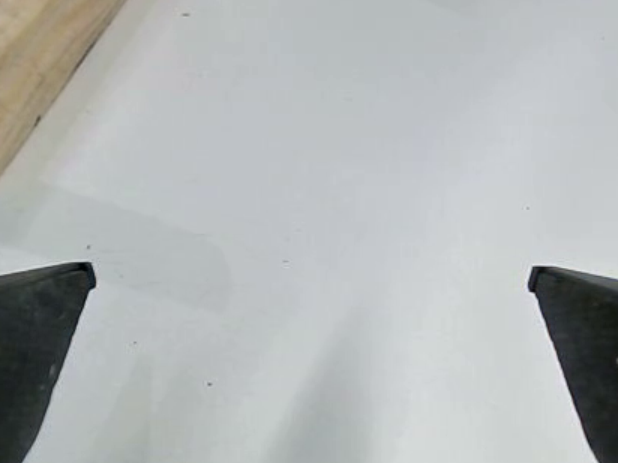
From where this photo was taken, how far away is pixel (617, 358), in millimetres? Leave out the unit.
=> 70
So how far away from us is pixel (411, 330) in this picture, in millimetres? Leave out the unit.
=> 139
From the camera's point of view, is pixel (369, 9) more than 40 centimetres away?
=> No.
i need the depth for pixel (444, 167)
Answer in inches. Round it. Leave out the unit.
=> 7
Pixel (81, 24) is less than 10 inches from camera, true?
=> Yes.
